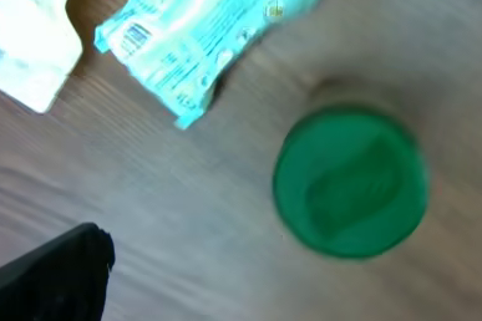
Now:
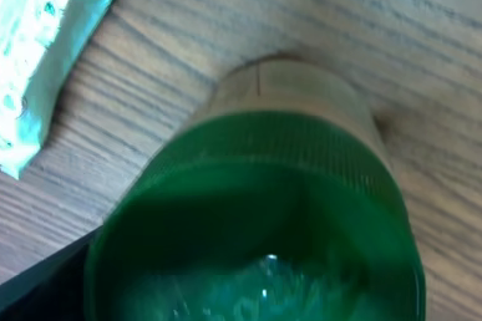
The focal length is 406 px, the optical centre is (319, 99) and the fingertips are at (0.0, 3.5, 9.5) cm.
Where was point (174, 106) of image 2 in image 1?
[283, 98]
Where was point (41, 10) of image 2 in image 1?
[240, 35]
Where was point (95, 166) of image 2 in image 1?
[227, 130]
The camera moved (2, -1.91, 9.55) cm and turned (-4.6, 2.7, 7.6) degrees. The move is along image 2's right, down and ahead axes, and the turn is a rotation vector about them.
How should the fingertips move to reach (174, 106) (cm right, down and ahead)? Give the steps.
In image 1: (283, 98)
Lens distortion: small
Corrected for the turn = (283, 98) rotated by (4.6, -2.7, -7.6) degrees = (262, 71)
Shift in x = 262 − 174 = 88 px
Pixels from centre = 262 − 319 = -57 px
Depth = (focal length × move right − pixels from centre × move ahead) / shift = (406 × 2 − (-57) × 9.55) / 88 = (812 − (-544.35)) / 88 = 1356.35 / 88 = 15.4 cm
Right of the camera = (x − centre x) × depth / focal length = (174 − 319) × 15.4 / 406 = -5.5 cm
Down from the camera = (y − centre y) × depth / focal length = (106 − 99) × 15.4 / 406 = 0.3 cm
Offset = (right, down, depth) − fingertips = (-5.5, 0.3, 15.4) − (0.0, 3.5, 9.5) = (-5.5, -3.2, 5.9) cm
Between the fingers? no
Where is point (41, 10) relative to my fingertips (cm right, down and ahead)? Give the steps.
In image 1: (240, 35)
Lens distortion: small
Corrected for the turn = (240, 35) rotated by (4.6, -2.7, -7.6) degrees = (208, 13)
Shift in x = 208 − 41 = 167 px
Pixels from centre = 208 − 319 = -111 px
Depth = (focal length × move right − pixels from centre × move ahead) / shift = (406 × 2 − (-111) × 9.55) / 167 = (812 − (-1060.05)) / 167 = 1872.05 / 167 = 11.2 cm
Right of the camera = (x − centre x) × depth / focal length = (41 − 319) × 11.2 / 406 = -7.7 cm
Down from the camera = (y − centre y) × depth / focal length = (10 − 99) × 11.2 / 406 = -2.5 cm
Offset = (right, down, depth) − fingertips = (-7.7, -2.5, 11.2) − (0.0, 3.5, 9.5) = (-7.7, -6.0, 1.7) cm
Between the fingers? no
